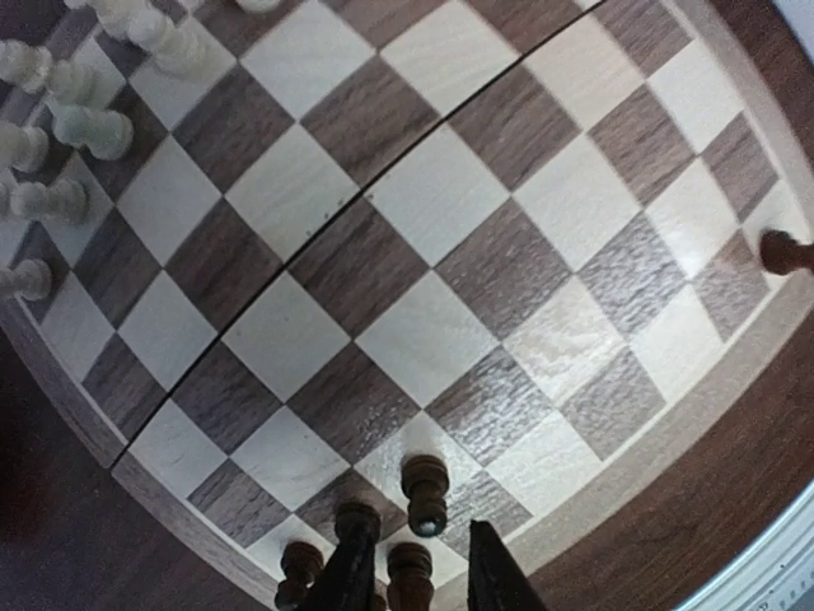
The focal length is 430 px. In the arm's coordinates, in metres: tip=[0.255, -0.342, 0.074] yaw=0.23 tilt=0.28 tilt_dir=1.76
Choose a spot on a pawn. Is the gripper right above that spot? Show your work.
Pawn: at (99, 130)
Spot straight below the gripper: (421, 484)
Gap right in the picture ≈ -0.097 m
Gap up in the picture ≈ 0.108 m
Picture right, in the arm's axes = (cos(yaw), sin(yaw)) = (cos(0.23), sin(0.23)) = (0.974, 0.228)
Picture up, in the arm's axes = (-sin(yaw), cos(yaw)) = (-0.228, 0.974)
Move = gap right × picture right + gap up × picture up = -0.097 × (0.974, 0.228) + 0.108 × (-0.228, 0.974) = (-0.119, 0.083) m
New position = tip + move = (0.255, -0.342) + (-0.119, 0.083) = (0.136, -0.259) m
Distance to move = √((-0.119)² + 0.083²) = 0.145 m
Lined up (within 0.02 m)? 0.145 ≥ 0.02, so no
